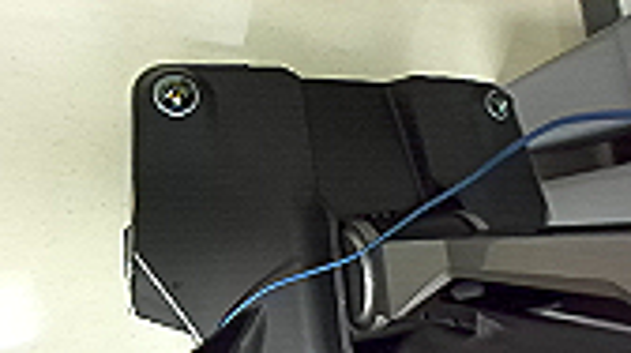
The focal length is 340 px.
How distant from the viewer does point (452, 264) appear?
28.8 centimetres

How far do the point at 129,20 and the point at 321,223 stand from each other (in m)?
0.62

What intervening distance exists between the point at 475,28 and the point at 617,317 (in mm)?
1034

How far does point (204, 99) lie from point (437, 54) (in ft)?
2.53

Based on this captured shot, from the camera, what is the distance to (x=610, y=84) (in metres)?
0.72

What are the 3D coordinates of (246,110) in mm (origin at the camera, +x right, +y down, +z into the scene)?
(-93, -88, 459)

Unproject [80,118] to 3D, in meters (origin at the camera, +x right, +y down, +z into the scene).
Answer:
(-0.448, -0.111, 0.651)

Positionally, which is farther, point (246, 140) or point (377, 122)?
point (377, 122)

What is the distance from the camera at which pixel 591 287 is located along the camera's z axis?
21.2 centimetres

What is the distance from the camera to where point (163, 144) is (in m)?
0.42

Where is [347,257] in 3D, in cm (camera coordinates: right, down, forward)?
(3.5, 8.9, 37.5)

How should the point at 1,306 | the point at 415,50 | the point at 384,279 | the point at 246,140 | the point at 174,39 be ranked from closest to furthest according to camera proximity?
1. the point at 384,279
2. the point at 246,140
3. the point at 1,306
4. the point at 174,39
5. the point at 415,50

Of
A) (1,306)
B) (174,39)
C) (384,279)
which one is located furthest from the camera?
(174,39)

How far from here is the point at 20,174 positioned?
23.84 inches

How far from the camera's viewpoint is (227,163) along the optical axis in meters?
0.43

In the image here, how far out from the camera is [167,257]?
38.8 cm

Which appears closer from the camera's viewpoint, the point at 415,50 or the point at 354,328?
the point at 354,328

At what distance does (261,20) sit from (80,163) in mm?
500

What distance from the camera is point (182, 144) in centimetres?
42.4

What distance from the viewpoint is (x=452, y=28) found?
3.344ft

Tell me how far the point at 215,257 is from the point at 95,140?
0.43m

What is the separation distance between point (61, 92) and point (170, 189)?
16.95 inches

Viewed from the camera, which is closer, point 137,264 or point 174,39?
point 137,264
